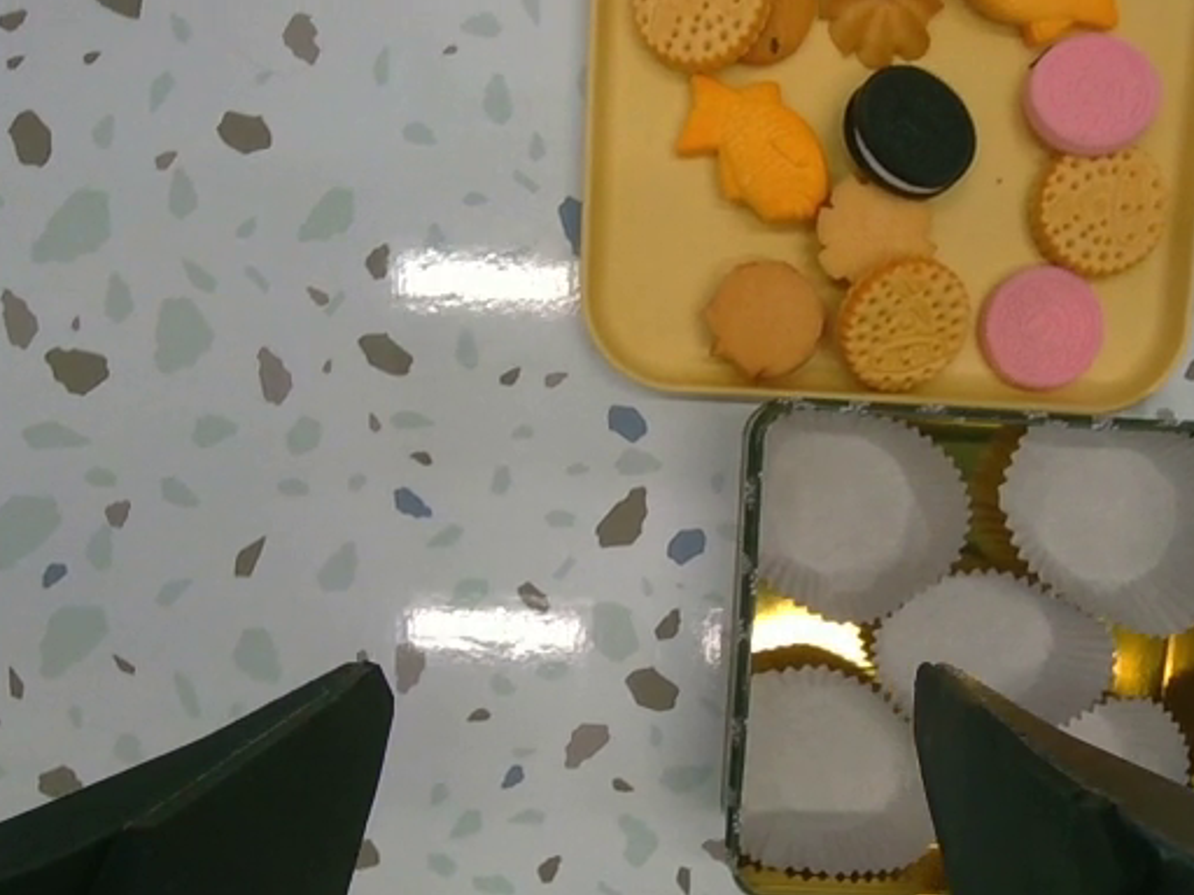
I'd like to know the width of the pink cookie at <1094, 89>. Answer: 46 millimeters
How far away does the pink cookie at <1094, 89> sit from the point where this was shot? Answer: 313 millimeters
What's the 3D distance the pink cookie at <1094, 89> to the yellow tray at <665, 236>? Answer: 158 millimeters
